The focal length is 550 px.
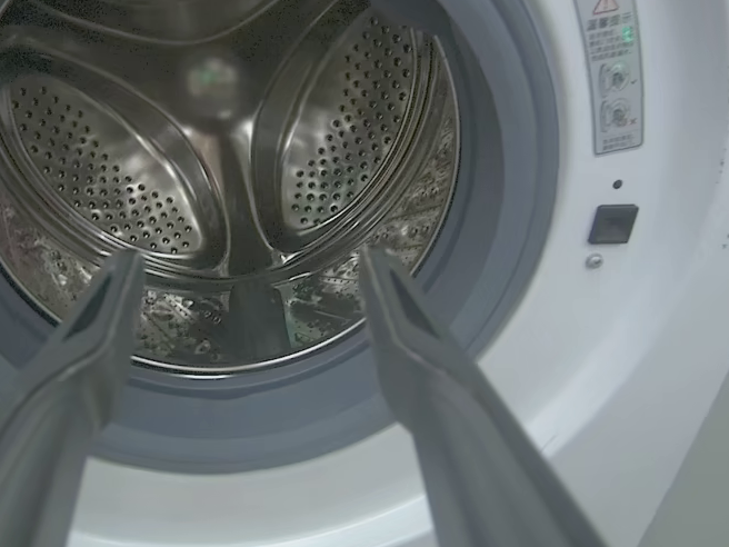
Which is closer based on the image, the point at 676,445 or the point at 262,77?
the point at 676,445

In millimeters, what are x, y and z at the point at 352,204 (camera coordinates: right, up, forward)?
(-16, 87, 697)

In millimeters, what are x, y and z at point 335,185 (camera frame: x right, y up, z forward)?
(-38, 110, 687)

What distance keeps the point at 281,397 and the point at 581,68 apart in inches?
10.31

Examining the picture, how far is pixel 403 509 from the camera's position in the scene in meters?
0.394

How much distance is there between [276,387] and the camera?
390 millimetres

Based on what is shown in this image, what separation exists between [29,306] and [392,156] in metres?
0.456

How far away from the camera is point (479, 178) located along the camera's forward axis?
1.059 feet

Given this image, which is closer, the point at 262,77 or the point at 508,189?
the point at 508,189

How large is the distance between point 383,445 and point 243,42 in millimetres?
432

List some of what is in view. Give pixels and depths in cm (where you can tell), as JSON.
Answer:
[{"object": "rubber ring", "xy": [509, 125]}, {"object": "drum", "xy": [208, 93], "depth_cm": 58.0}]

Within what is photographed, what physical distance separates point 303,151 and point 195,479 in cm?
41.4

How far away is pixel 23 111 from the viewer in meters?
0.557

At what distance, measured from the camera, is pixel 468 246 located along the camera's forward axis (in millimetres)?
338

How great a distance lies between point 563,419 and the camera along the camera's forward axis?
36.9 cm

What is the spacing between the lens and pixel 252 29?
561mm

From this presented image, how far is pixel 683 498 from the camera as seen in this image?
2.584 feet

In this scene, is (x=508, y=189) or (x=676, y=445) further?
(x=676, y=445)
